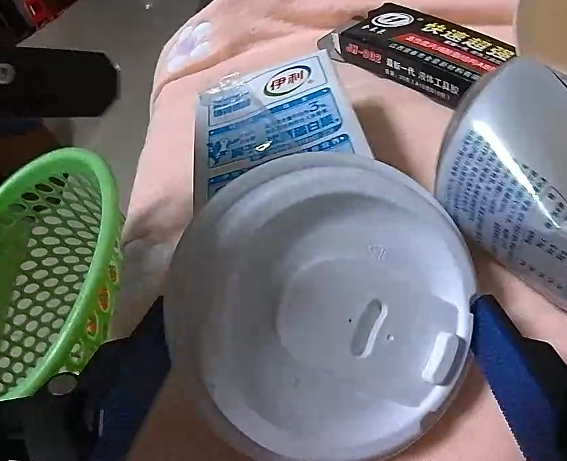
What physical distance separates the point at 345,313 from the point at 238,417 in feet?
0.125

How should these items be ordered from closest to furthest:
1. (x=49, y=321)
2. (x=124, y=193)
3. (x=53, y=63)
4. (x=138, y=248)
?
(x=53, y=63), (x=138, y=248), (x=49, y=321), (x=124, y=193)

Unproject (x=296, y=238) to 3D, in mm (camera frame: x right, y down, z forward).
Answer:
(3, 2, 103)

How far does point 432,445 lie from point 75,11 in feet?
16.810

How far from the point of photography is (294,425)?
9.5 cm

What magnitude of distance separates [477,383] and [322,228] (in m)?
0.072

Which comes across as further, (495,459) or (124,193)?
(124,193)

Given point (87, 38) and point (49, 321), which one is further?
point (87, 38)

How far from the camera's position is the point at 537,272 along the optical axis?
0.101 meters

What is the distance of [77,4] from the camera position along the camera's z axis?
4.042 meters

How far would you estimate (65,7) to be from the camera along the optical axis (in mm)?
4030

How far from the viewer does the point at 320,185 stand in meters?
0.102

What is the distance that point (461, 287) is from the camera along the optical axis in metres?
0.103

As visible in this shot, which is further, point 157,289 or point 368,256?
point 157,289

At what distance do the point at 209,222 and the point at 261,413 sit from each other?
0.050m

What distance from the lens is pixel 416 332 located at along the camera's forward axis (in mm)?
101

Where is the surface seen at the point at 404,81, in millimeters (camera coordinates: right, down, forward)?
(61, -75, 193)

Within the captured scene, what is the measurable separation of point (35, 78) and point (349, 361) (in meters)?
0.105

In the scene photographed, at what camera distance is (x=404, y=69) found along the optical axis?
7.38 inches

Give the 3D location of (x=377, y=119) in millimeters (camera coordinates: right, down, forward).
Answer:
(45, -54, 190)

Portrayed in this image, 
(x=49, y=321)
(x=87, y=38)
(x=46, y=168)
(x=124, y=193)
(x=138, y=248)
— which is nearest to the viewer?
(x=138, y=248)

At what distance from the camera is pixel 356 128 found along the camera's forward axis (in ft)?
0.444

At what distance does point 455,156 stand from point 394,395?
0.067 meters
